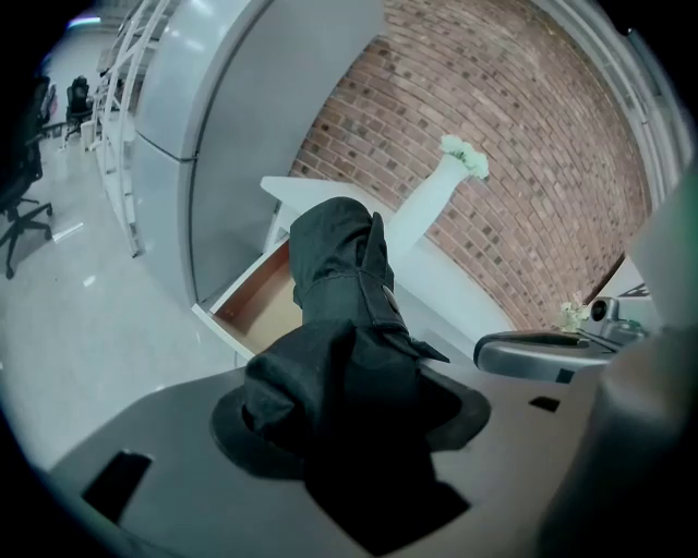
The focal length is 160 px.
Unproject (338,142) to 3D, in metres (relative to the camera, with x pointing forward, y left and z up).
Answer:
(0.640, 0.053, 0.627)

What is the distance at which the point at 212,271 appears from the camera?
61.9 centimetres

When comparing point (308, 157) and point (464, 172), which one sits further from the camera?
point (308, 157)

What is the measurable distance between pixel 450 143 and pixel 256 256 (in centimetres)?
107.8

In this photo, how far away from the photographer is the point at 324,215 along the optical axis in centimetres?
12.3

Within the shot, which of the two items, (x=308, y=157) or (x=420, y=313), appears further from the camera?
(x=308, y=157)

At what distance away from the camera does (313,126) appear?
2.033 ft

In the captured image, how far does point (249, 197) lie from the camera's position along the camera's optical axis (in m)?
0.571

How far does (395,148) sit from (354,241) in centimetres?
75.6

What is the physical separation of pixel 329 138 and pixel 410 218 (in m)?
0.614

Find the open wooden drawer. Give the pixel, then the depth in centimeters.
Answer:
(263, 300), 38.5 centimeters

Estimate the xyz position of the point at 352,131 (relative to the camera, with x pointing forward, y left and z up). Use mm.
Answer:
(603, -13, 660)

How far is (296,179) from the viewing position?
315 mm

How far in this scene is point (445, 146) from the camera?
0.296 m

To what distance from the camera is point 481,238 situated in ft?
2.256

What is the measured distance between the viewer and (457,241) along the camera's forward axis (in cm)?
73.2

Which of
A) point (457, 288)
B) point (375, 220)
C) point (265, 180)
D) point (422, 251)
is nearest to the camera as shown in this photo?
point (375, 220)

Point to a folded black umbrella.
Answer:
(338, 283)

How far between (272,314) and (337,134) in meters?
0.803
